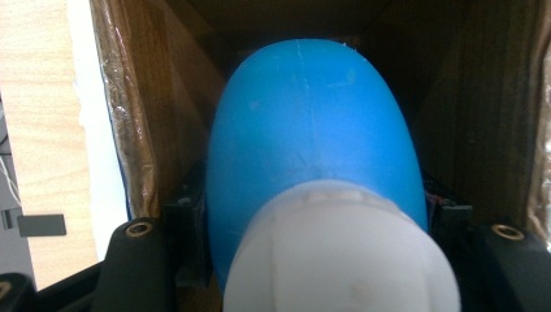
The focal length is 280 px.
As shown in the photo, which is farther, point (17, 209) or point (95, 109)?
point (17, 209)

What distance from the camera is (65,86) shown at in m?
0.257

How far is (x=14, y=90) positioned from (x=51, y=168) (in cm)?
7.8

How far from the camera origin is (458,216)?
72 mm

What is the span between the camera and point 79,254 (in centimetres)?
28.3

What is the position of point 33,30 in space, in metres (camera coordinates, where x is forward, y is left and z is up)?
(0.250, 0.216, 0.113)

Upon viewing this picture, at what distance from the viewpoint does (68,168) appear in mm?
270

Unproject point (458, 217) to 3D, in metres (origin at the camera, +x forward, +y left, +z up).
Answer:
(0.072, -0.048, -0.016)

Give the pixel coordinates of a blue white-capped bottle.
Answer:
[312,142]

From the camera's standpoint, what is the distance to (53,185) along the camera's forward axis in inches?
10.76

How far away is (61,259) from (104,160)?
0.406 feet

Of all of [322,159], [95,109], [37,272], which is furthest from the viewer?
[37,272]

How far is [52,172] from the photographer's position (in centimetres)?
27.2

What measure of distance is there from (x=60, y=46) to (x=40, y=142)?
0.093 meters

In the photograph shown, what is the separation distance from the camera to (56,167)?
0.887ft

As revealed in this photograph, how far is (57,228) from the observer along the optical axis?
279 mm

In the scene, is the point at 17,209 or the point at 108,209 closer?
the point at 108,209

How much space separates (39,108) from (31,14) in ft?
0.268
